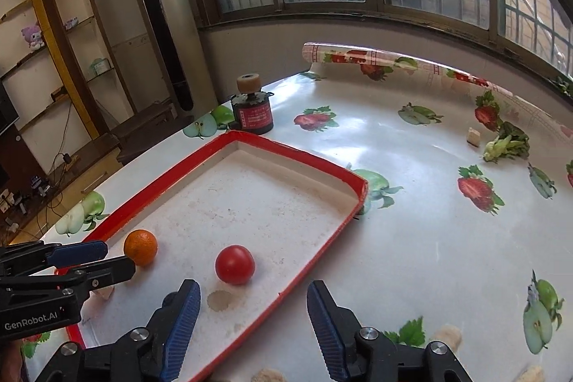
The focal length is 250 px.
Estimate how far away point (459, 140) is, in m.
0.284
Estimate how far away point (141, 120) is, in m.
1.376
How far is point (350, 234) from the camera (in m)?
0.222
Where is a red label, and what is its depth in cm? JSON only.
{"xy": [255, 116], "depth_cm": 34.8}
